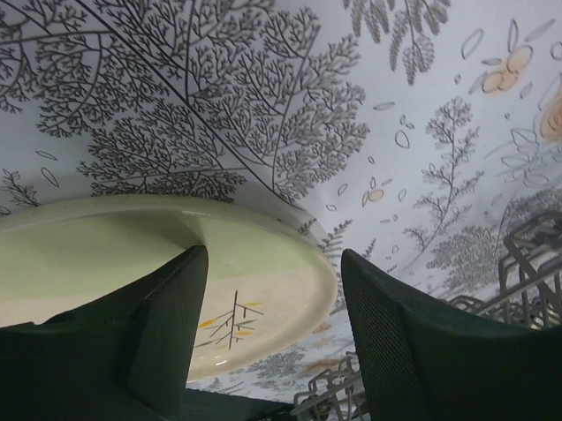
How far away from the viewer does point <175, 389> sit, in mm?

~104mm.

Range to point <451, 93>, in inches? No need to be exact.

~5in.

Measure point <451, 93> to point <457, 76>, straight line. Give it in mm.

~7mm.

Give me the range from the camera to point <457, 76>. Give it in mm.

~119mm.

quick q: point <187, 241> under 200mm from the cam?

Yep.

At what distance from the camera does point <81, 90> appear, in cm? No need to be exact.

~10cm.

